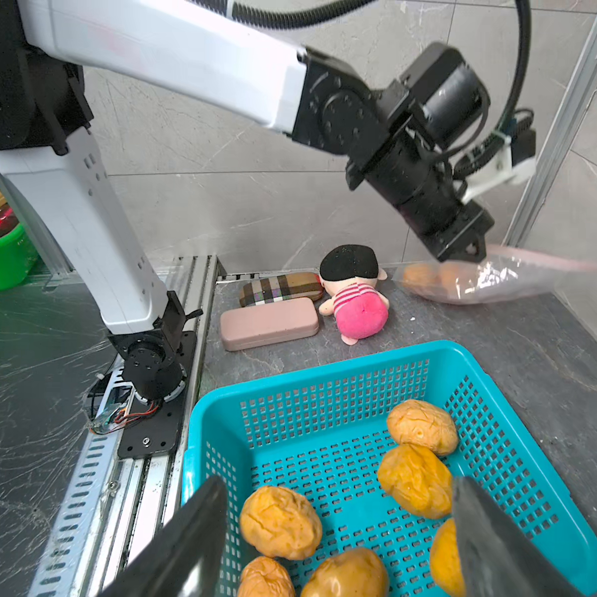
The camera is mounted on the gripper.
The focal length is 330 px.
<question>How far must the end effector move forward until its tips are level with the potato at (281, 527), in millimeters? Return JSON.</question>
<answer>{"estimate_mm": 139}</answer>
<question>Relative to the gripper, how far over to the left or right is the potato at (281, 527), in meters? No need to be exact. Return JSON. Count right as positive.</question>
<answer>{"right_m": -0.07}</answer>
